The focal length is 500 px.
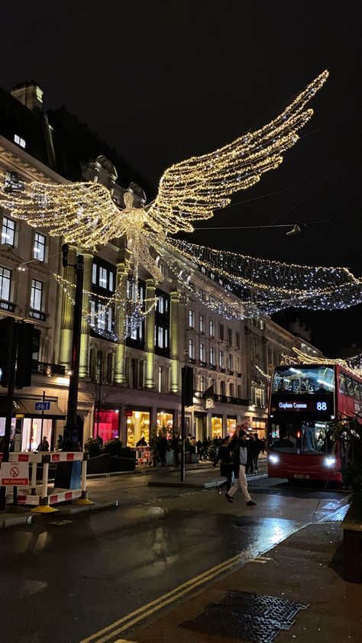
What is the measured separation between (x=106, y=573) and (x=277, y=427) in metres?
12.6

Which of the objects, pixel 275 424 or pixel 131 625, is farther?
pixel 275 424

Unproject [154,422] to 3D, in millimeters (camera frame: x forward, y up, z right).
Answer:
(41438, -8347, -2173)

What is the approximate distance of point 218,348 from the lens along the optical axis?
186 ft

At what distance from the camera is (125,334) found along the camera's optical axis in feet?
120

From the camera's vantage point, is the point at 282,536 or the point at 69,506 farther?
the point at 69,506

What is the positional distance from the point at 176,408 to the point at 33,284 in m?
19.9

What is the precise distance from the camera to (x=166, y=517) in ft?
35.8

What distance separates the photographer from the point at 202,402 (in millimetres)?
50281

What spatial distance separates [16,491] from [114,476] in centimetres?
1234

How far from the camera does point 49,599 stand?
543 cm

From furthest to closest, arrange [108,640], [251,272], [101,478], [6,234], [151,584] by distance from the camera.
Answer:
[6,234]
[101,478]
[251,272]
[151,584]
[108,640]

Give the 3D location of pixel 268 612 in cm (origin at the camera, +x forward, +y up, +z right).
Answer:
(479, -277, 83)

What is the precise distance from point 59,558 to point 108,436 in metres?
29.6

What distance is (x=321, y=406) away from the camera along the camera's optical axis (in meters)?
17.6

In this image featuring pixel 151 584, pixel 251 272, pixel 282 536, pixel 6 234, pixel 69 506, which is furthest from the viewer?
pixel 6 234

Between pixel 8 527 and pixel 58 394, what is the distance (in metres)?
21.9

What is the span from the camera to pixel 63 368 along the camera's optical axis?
31281 mm

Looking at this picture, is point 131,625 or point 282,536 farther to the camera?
point 282,536

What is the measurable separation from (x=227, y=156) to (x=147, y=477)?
50.6 ft

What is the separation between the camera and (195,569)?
6.60 m

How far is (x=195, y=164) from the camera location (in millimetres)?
11609

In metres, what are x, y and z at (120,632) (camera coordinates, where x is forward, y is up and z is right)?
(4.50, -2.79, -0.54)
